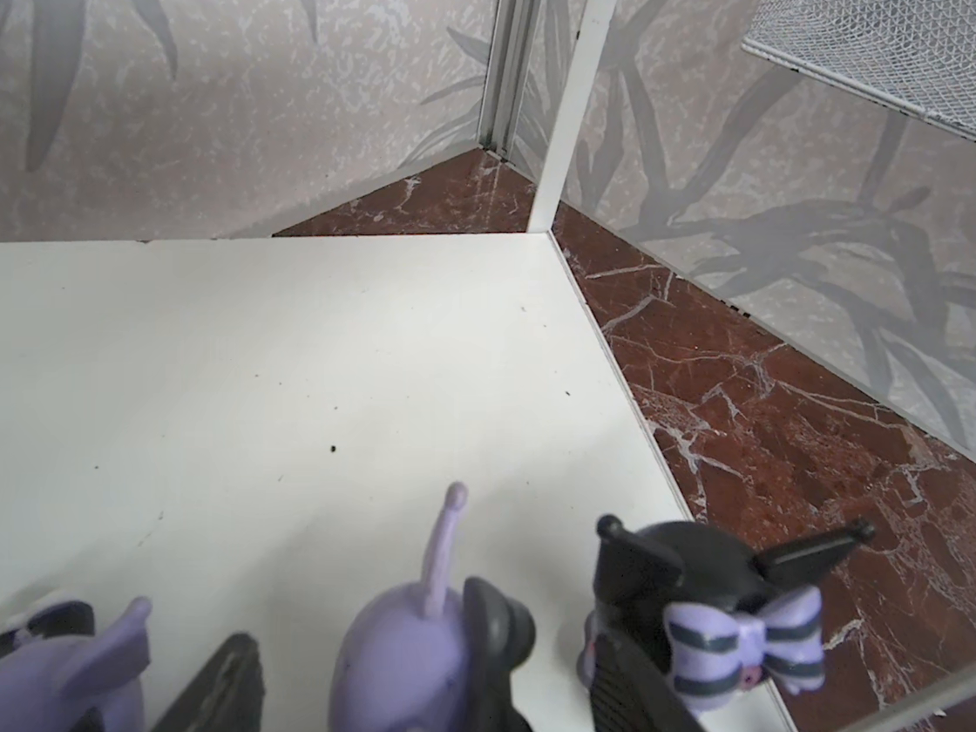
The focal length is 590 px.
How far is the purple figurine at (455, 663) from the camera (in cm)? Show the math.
Real span ≈ 3.3 cm
Opposite edges: (334, 670), (527, 660)
Span in pixels = √((527 − 334)² + (670 − 660)²) = 193 px
Distance = focal length × real span / span in pixels = 590 × 3.3 / 193 = 10.1 cm
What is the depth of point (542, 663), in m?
0.149
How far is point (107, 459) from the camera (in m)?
0.175
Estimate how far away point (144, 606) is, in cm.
10.5
